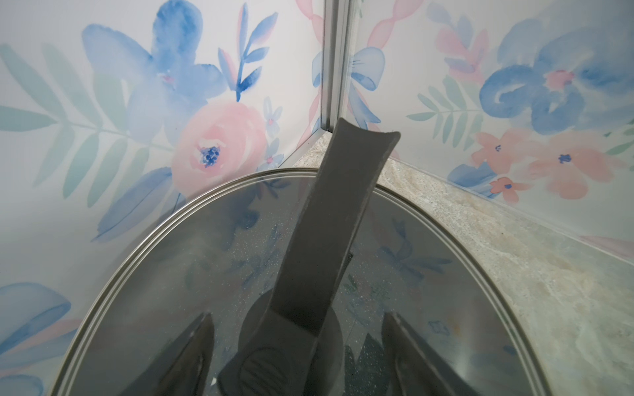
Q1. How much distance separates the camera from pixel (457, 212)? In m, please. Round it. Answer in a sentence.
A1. The distance between the lens and pixel (457, 212) is 0.33 m.

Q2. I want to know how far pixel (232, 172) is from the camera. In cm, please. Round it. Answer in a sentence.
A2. Pixel (232, 172) sits 33 cm from the camera.

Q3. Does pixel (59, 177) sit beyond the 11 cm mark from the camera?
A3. Yes

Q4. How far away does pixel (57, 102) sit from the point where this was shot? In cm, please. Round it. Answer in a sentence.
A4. Pixel (57, 102) has a depth from the camera of 16 cm.

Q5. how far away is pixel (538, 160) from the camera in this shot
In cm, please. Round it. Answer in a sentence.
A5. Pixel (538, 160) has a depth from the camera of 31 cm.

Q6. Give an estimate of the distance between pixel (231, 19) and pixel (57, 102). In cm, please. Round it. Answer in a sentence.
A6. A string stretched from pixel (231, 19) to pixel (57, 102) would measure 17 cm.

